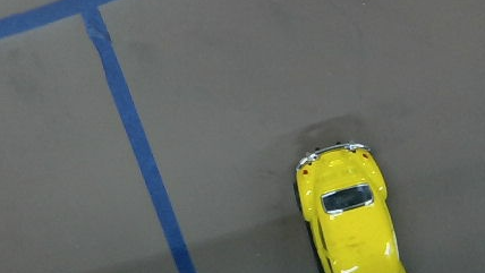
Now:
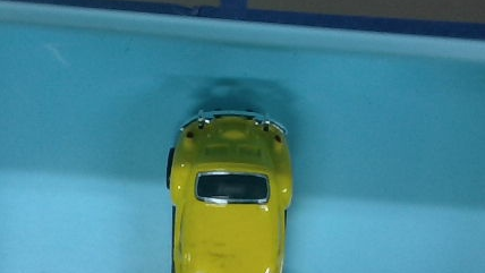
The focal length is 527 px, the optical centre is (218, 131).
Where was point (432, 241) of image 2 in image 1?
out of view
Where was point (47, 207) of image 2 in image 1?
out of view
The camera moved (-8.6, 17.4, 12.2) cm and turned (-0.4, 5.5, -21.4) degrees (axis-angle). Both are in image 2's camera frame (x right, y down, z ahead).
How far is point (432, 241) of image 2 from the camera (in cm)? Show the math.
Match in image 1: out of view, so can't triangulate
Depth by eye: about 22.0 cm
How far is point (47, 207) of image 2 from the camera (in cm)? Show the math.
Match in image 1: out of view, so can't triangulate
Depth by eye: about 22.1 cm
